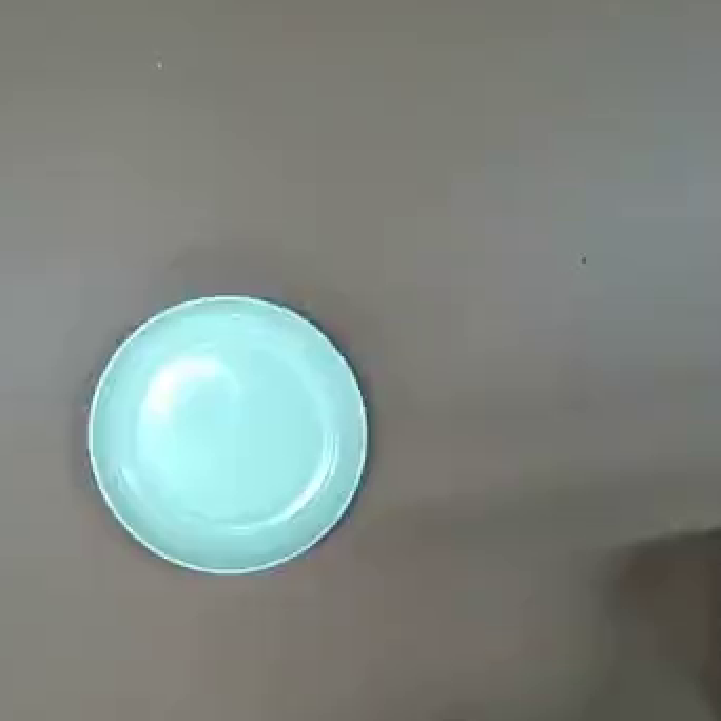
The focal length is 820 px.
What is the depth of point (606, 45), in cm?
57.9
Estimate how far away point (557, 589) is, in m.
0.624
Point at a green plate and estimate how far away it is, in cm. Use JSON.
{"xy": [228, 414], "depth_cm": 60.0}
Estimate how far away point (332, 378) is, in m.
0.591
